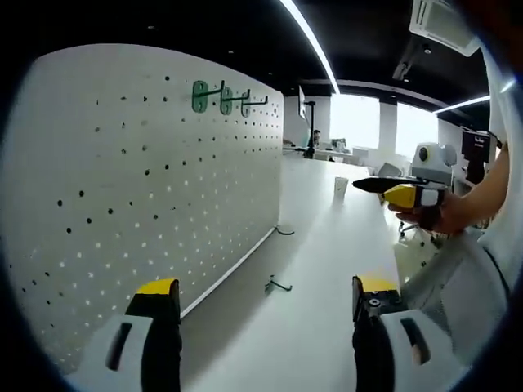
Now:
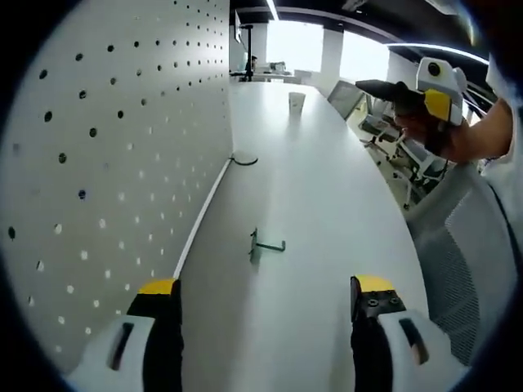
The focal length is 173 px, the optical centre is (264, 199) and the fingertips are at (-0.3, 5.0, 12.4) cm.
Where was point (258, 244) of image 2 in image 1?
[273, 282]
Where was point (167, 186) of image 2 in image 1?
[215, 238]
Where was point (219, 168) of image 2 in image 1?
[263, 233]
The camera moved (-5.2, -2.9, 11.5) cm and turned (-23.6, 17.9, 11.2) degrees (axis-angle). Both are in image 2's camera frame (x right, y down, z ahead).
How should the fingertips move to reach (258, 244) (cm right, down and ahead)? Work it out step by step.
Match in image 1: (273, 282)
Lens distortion: too large to triangulate
Depth by eye ≈ 20.7 cm
Right of the camera = (x - centre x) * depth / focal length = (258 - 264) * 20.7 / 173 = -0.7 cm
Down from the camera = (y - centre y) * depth / focal length = (244 - 199) * 20.7 / 173 = 5.4 cm
From the fingertips = (right, down, depth) - fingertips = (-0.7, 5.4, 20.7) - (-0.3, 5.0, 12.4) = (-0.4, 0.4, 8.3) cm
Between the fingers? no
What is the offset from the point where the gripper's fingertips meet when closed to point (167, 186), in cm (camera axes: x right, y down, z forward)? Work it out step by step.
Match in image 1: (215, 238)
Lens distortion: too large to triangulate
Depth by eye ≈ 15.3 cm
Right of the camera ≈ -9.6 cm
Down from the camera ≈ -1.3 cm
From the fingertips = (right, down, depth) - fingertips = (-9.6, -1.3, 15.3) - (-0.3, 5.0, 12.4) = (-9.3, -6.3, 2.9) cm
Between the fingers? no
